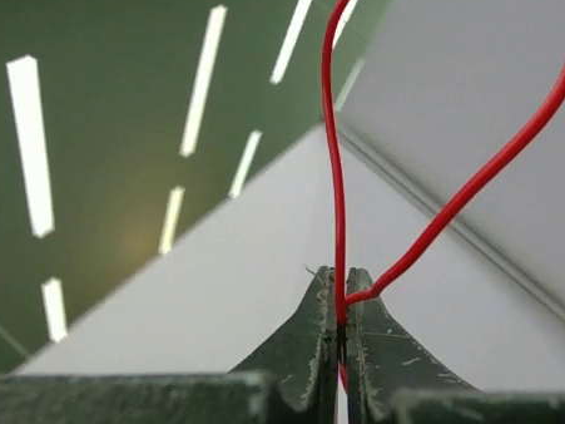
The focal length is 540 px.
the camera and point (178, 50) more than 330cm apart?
no
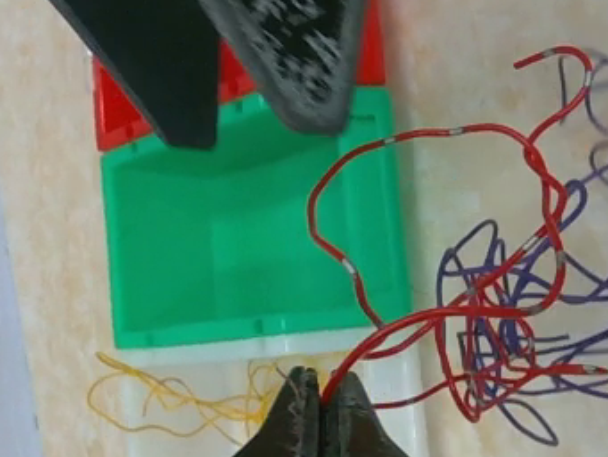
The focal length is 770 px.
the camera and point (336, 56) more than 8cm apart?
yes
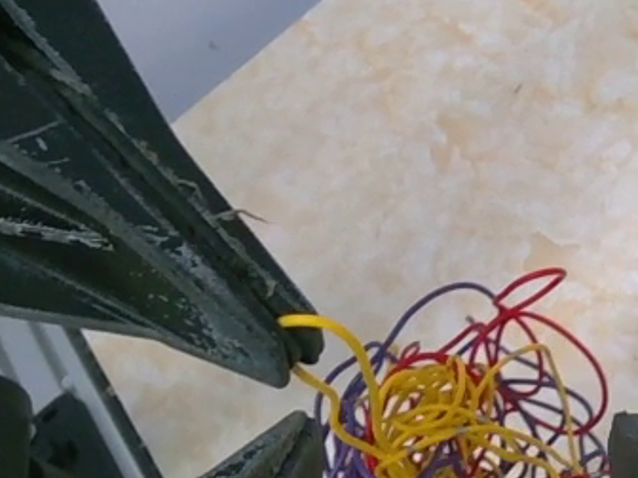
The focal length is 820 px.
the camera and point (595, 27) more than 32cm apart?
yes
